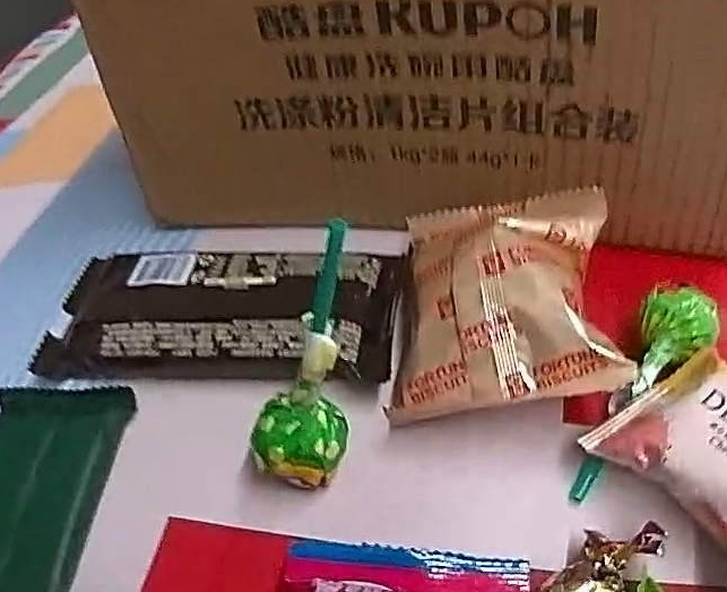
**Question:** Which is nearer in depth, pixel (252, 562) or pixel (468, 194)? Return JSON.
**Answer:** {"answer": "pixel (252, 562)"}

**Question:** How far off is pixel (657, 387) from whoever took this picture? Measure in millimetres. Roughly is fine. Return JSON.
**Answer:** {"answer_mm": 177}

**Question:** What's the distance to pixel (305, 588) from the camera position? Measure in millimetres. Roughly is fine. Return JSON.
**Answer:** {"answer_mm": 145}

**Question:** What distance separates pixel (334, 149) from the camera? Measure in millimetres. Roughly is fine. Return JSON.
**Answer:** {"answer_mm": 238}

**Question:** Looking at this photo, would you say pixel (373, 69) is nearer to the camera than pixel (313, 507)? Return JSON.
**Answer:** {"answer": false}

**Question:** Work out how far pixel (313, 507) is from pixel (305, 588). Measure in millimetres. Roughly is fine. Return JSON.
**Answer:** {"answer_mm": 32}

